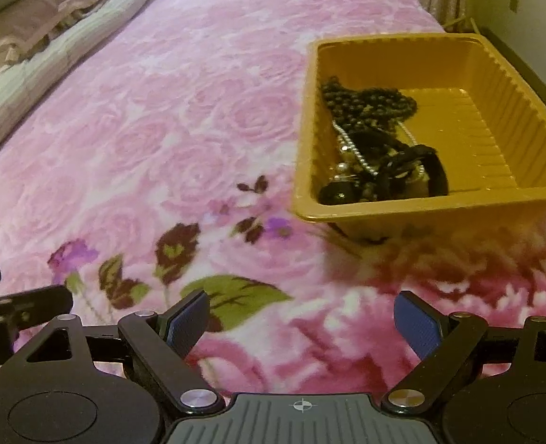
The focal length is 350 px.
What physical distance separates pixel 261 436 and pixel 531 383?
5.2 cm

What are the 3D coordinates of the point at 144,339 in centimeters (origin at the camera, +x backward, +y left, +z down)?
(-7.9, 3.1, 2.8)

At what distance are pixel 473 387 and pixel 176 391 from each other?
56 millimetres

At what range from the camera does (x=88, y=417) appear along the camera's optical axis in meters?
0.048

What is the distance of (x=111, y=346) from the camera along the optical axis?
3.31 inches

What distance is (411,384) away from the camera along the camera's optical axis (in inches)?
2.36

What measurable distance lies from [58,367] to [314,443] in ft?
0.177

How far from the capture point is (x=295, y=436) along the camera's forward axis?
0.160ft

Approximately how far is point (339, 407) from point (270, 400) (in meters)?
0.012

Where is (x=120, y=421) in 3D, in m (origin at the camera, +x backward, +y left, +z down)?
(-0.049, 0.026, 0.033)

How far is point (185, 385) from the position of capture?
0.206 ft

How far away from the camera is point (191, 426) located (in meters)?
0.050

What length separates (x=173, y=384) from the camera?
6.3 centimetres

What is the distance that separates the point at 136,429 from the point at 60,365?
0.090ft

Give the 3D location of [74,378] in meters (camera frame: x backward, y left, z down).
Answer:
(-0.059, 0.040, 0.031)

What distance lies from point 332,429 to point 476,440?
2.3cm

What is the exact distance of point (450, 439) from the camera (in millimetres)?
43

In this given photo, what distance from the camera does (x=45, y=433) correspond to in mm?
41
